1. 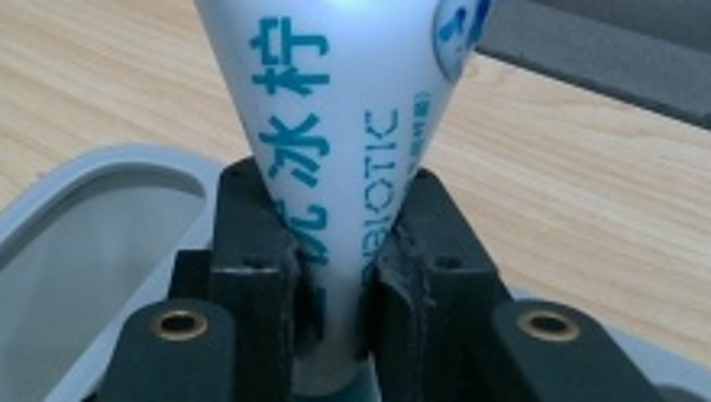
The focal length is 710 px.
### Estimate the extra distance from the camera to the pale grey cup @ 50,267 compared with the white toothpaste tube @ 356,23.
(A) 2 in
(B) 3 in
B

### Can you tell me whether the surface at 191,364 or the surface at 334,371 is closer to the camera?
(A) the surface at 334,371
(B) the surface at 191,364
B

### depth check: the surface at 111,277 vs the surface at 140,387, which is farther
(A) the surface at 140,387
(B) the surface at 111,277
B

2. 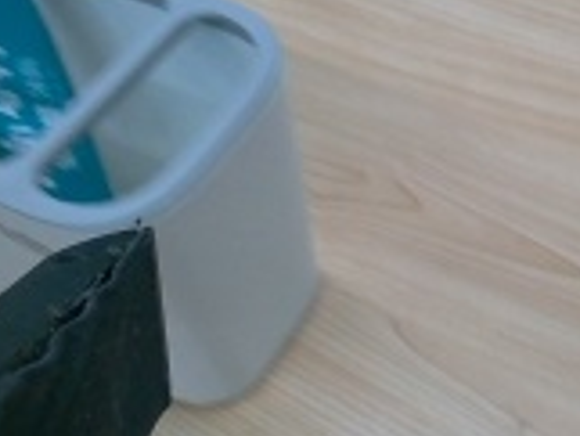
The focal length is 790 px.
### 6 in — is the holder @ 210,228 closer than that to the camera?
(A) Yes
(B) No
B

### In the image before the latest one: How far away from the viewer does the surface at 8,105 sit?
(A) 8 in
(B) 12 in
B

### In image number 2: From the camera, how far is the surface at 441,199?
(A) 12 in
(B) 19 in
A

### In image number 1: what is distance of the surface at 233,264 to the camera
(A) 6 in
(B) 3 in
B

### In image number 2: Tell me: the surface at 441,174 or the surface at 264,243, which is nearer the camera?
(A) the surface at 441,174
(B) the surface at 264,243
B

